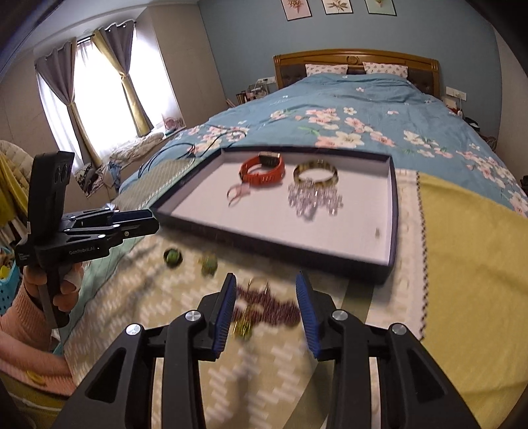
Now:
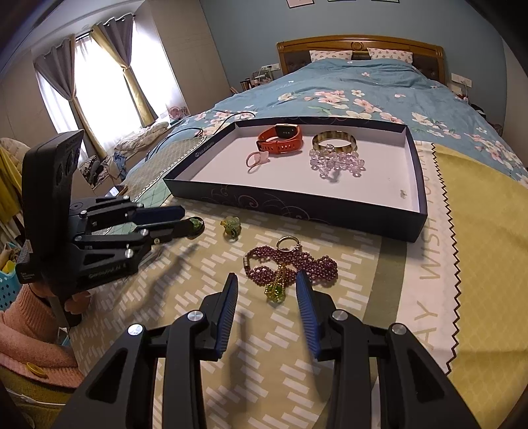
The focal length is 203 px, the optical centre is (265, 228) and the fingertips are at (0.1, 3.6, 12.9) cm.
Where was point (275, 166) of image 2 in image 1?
[254, 200]
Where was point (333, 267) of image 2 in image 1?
[296, 312]
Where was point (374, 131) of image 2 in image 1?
[357, 161]
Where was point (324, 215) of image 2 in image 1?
[293, 259]
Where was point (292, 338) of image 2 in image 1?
[256, 371]
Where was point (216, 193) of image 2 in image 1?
[195, 229]
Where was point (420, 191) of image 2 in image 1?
[392, 237]
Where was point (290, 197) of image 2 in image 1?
[261, 243]
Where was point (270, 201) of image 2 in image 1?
[245, 241]
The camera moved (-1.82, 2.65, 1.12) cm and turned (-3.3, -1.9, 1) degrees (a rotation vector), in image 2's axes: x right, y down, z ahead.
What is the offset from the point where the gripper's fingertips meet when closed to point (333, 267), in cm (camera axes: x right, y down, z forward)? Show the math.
Same point in image 1: (296, 312)
Lens distortion: too large to triangulate
Depth ≈ 13.7 cm
Right of the camera ≈ 4.9 cm
Down from the camera ≈ 2.8 cm
From the fingertips = (right, down, depth) − fingertips = (4.9, 2.8, 13.7) − (0.1, 3.6, 12.9) = (4.8, -0.8, 0.8) cm
If I closed now, would that point be between the fingertips? maybe
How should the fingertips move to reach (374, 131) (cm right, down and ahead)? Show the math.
Same point in image 1: (357, 161)
Lens distortion: too large to triangulate
Depth ≈ 23.5 cm
Right of the camera ≈ 15.6 cm
Down from the camera ≈ -13.8 cm
From the fingertips = (right, down, depth) − fingertips = (15.6, -13.8, 23.5) − (0.1, 3.6, 12.9) = (15.5, -17.4, 10.6) cm
If I closed now, would that point be between the fingertips? no
